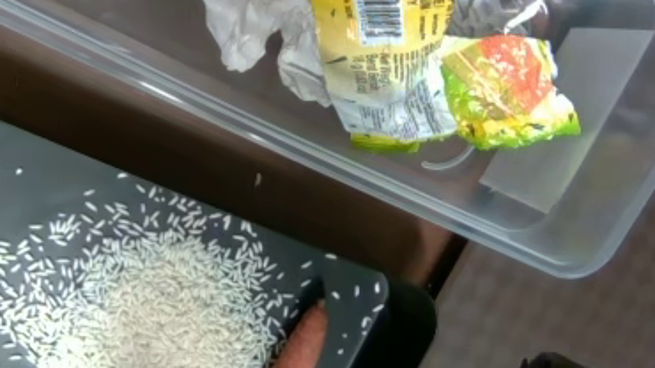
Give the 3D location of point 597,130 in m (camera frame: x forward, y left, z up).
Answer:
(0.273, -0.118, 0.024)

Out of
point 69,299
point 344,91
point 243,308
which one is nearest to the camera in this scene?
point 344,91

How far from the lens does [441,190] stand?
329mm

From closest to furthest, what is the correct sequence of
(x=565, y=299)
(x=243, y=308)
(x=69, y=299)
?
(x=69, y=299)
(x=243, y=308)
(x=565, y=299)

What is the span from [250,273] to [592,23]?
0.211m

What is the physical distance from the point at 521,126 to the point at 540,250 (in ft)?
0.203

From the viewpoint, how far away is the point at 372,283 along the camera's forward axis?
0.330 m

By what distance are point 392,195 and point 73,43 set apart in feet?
0.403

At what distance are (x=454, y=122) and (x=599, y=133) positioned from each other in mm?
62

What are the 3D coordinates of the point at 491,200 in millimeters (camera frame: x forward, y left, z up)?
(305, -81, -8)

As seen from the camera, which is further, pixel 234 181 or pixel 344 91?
pixel 234 181

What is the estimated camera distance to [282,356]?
0.312m

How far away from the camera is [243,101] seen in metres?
0.283

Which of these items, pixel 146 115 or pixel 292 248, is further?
pixel 292 248

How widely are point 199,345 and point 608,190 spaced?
0.210m

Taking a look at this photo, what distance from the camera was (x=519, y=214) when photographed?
0.280 metres

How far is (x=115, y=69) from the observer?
18.2 cm

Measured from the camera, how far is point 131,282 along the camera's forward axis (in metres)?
0.287

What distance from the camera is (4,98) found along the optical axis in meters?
0.251

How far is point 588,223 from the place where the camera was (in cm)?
25.6

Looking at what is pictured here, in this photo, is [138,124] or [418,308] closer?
[138,124]

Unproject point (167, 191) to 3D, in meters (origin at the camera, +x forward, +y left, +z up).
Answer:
(0.281, 0.081, -0.004)

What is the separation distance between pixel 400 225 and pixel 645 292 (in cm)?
17.4
